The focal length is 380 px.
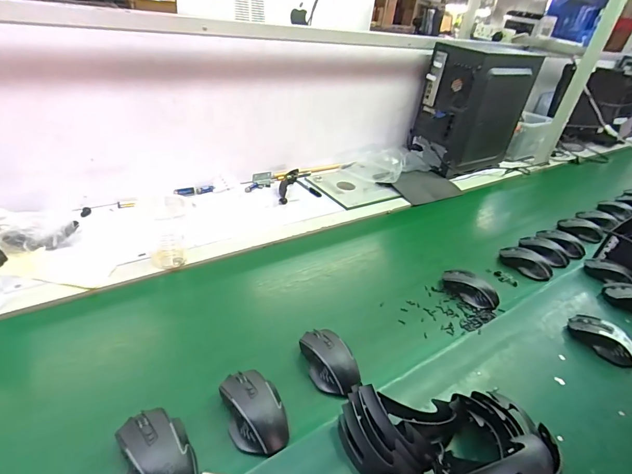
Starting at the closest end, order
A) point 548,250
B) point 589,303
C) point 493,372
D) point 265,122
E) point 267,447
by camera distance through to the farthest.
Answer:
point 267,447
point 493,372
point 589,303
point 548,250
point 265,122

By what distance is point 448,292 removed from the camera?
785mm

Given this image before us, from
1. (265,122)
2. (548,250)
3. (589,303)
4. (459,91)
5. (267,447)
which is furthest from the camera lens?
(459,91)

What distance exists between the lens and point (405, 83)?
50.34 inches

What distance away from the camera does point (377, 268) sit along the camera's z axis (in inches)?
32.63

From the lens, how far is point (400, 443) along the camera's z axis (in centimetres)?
45.1

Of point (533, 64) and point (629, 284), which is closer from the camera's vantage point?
point (629, 284)

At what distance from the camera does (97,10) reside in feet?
2.276

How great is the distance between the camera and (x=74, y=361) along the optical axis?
705 mm

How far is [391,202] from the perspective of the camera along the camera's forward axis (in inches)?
42.91

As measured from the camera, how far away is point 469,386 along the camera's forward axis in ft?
1.897

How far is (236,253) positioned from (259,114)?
0.421 metres

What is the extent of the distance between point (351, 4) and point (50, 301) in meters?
1.164

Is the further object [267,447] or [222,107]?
[222,107]

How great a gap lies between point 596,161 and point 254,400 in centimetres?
193.7

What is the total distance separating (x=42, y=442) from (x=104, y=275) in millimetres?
300

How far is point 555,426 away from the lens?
0.543 metres

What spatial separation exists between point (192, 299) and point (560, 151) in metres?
1.697

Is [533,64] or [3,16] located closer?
[3,16]

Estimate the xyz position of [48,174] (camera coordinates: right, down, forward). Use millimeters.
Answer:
(-563, -131, 803)

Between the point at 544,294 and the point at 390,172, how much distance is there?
546mm

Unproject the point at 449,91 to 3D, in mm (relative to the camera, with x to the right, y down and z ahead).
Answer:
(411, -447, 1170)

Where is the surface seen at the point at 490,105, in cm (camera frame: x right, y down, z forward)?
(54.3, -40.8, 118.4)
